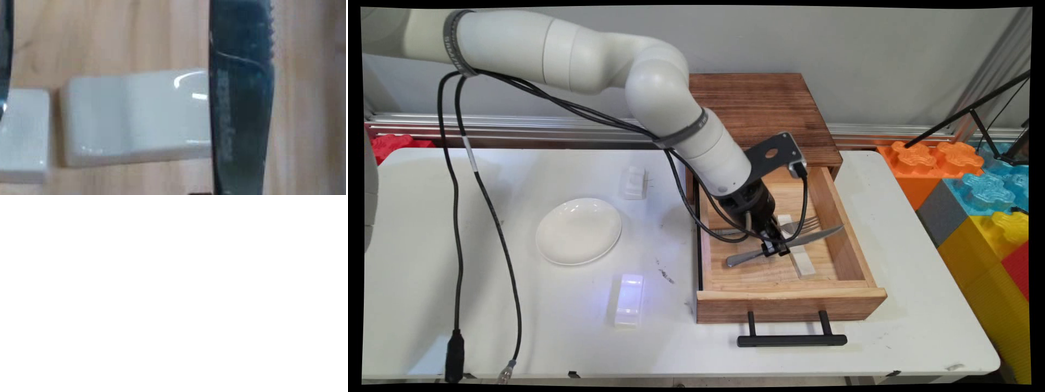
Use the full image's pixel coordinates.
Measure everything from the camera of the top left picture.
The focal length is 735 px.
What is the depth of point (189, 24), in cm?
30.2
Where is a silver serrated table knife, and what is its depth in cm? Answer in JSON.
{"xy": [241, 68], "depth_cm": 17.3}
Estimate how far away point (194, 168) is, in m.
0.283
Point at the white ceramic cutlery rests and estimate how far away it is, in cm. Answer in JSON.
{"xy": [132, 118], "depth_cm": 27.2}
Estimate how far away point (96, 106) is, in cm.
27.2
